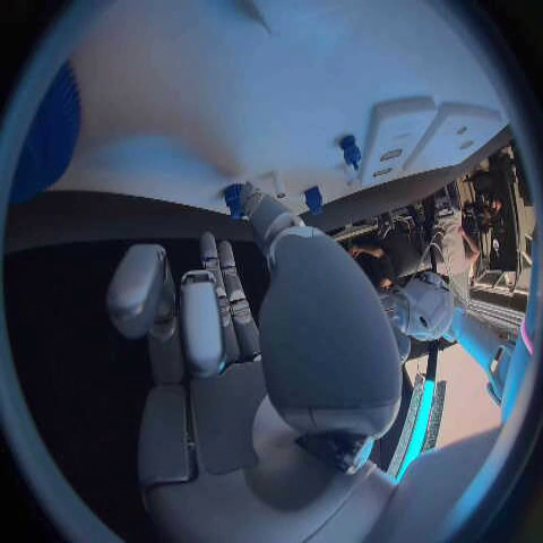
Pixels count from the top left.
<question>So how far is pixel [215, 170] from pixel [361, 229] (millimetres)? Number only.</question>
<answer>1632</answer>
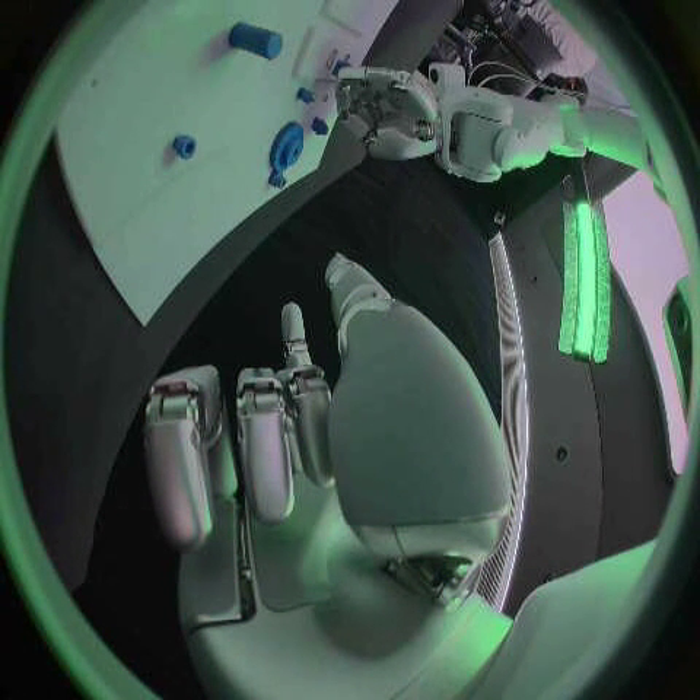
<question>So how far is pixel [500, 251] from pixel [193, 228] (millimetres)? Number only.</question>
<answer>2733</answer>
